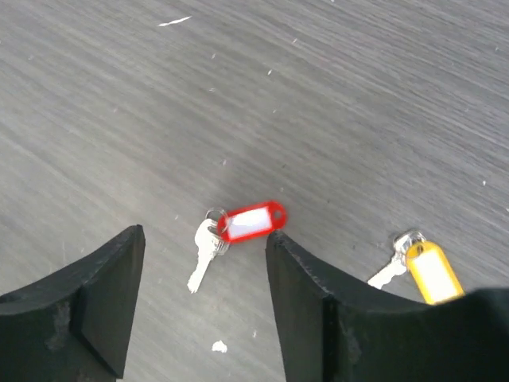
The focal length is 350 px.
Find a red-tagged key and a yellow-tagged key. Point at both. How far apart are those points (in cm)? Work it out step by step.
Red-tagged key: pixel (250, 222), depth: about 23.8 cm
Yellow-tagged key: pixel (429, 267), depth: about 21.3 cm
Gap across the image: about 11.2 cm
Depth gap = 23.8 - 21.3 = 2.5 cm
Distance = sqrt(gap across the image^2 + depth gap^2) = sqrt(11.2^2 + 2.5^2) = 11.5 cm
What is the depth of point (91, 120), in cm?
27.2
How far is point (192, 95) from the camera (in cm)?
25.5
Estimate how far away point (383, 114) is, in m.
0.23
